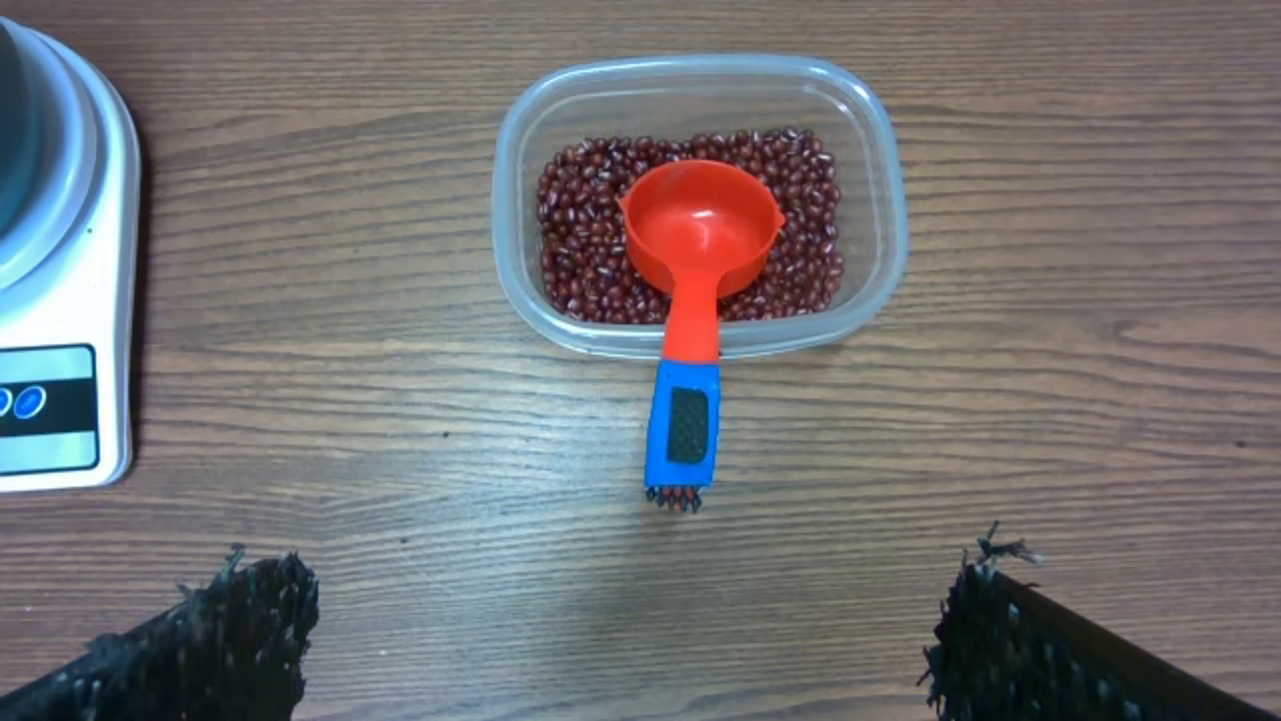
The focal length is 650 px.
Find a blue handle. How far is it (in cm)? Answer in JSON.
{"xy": [683, 413], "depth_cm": 21.8}
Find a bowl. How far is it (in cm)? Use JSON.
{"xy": [677, 97], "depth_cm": 26.9}
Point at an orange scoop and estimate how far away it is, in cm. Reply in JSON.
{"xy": [701, 209], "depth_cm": 29.4}
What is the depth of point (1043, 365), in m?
0.318
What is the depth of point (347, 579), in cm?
29.2
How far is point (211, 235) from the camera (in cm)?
31.7
